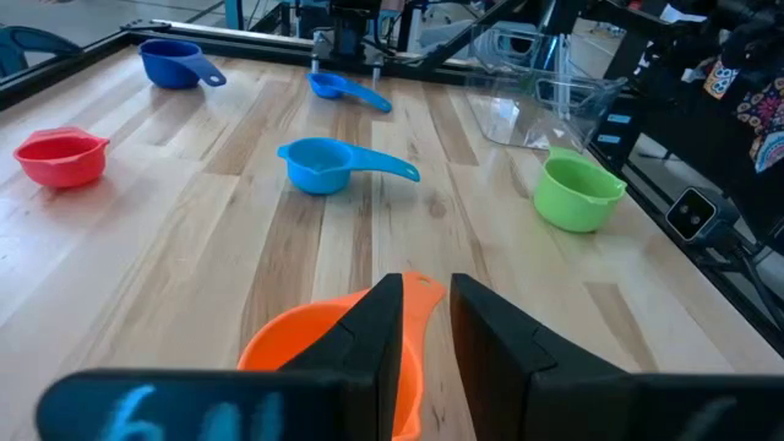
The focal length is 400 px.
Question: If the orange cup seen at (x=303, y=324) were put where the blue measuring cup seen at (x=322, y=159) is and the blue measuring cup seen at (x=322, y=159) where the orange cup seen at (x=303, y=324) is, would the blue measuring cup seen at (x=322, y=159) be moving toward the camera?
Answer: Yes.

Question: When rendering a z-buffer whose values increase with distance from the camera, which has the smaller value, the orange cup seen at (x=303, y=324) or the blue measuring cup seen at (x=322, y=159)?
Answer: The orange cup.

